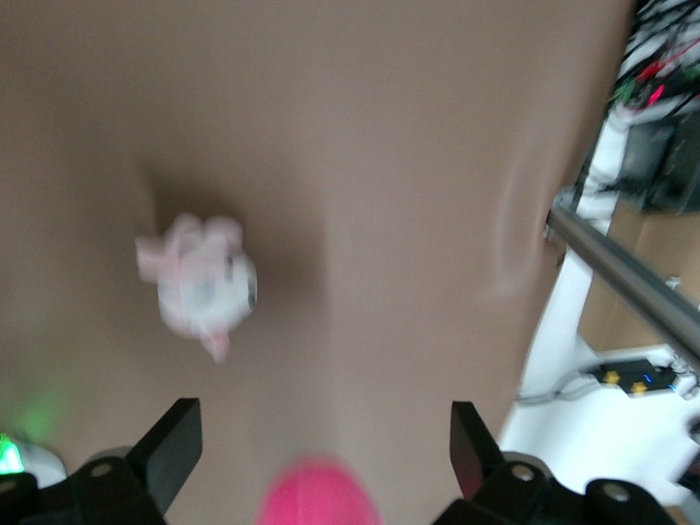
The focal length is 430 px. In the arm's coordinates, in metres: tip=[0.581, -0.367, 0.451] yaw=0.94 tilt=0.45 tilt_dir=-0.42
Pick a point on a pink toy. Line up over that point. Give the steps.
Pink toy: pixel (202, 272)
Where the gripper would land: (308, 144)
Error right in the image ≈ -0.124 m
Error up in the image ≈ -0.098 m
Image right, in the arm's axes = (cos(yaw), sin(yaw)) = (cos(0.94), sin(0.94)) = (0.590, 0.808)
Image up, in the arm's axes = (-sin(yaw), cos(yaw)) = (-0.808, 0.590)
Move = error right × image right + error up × image up = -0.124 × (0.590, 0.808) + (-0.098) × (-0.808, 0.590) = (0.006, -0.158) m
Goal = tip + move = (0.581, -0.367) + (0.006, -0.158) = (0.587, -0.525) m
Length of the move = √(0.006² + (-0.158)²) = 0.158 m
Lined up already (within 0.02 m)? 0.158 ≥ 0.02, so no
